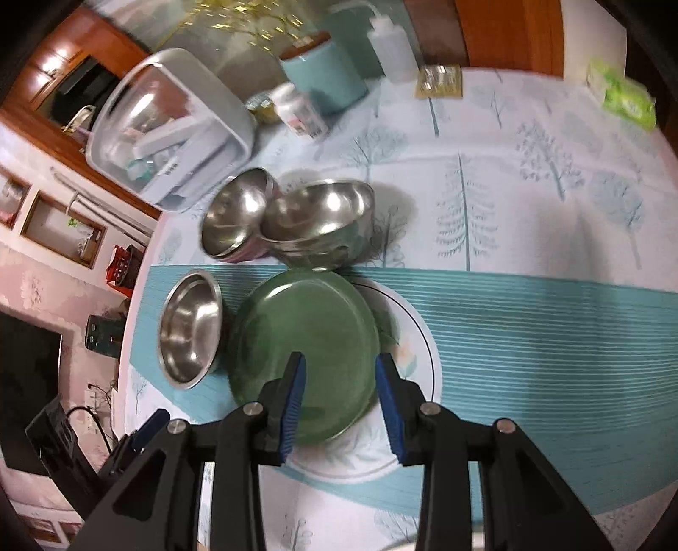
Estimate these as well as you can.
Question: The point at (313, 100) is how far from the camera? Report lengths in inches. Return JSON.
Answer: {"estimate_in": 12.7}

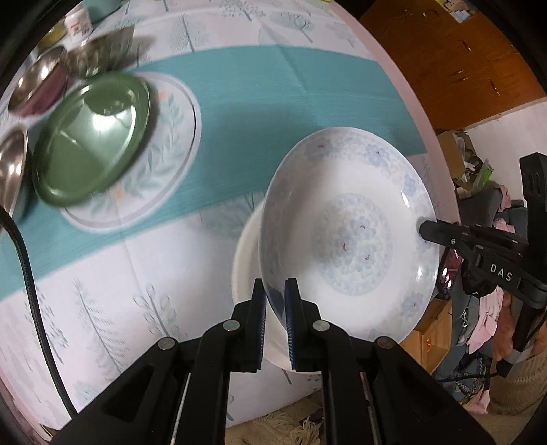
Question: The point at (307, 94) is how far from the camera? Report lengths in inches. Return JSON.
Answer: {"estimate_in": 9.3}

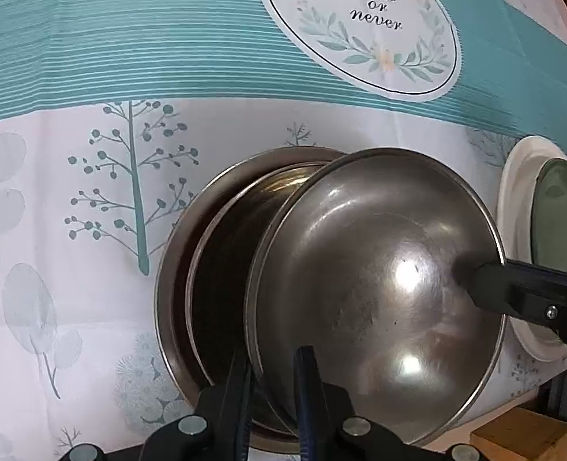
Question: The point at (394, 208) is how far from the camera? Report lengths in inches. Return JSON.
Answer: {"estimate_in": 5.4}

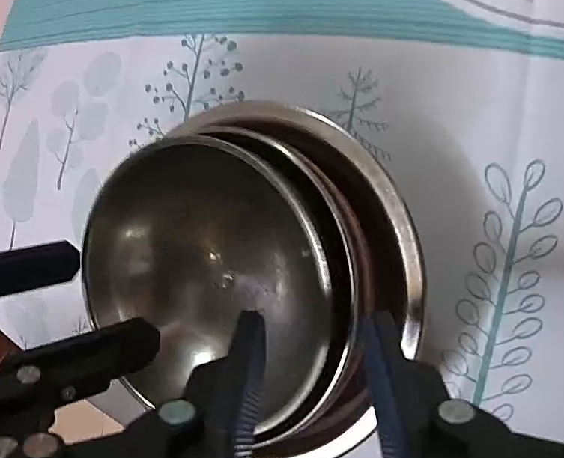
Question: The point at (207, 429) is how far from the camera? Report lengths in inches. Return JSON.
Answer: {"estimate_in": 3.1}

